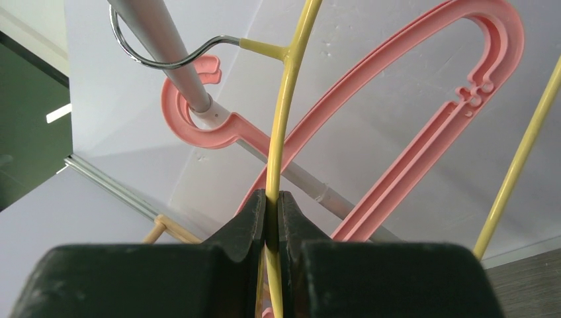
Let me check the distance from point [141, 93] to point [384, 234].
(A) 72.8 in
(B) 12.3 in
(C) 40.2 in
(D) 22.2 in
D

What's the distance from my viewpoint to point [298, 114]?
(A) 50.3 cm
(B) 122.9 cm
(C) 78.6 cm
A

